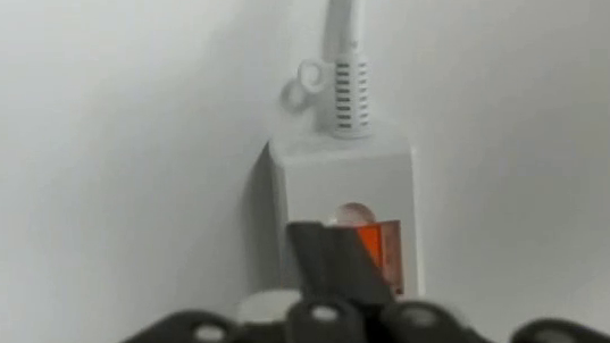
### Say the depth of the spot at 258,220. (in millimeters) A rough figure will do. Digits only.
331

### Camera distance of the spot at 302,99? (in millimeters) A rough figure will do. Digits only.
320

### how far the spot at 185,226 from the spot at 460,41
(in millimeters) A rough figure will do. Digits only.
125

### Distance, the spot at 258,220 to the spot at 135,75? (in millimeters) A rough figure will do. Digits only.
75

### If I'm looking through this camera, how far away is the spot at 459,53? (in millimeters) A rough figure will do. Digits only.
323

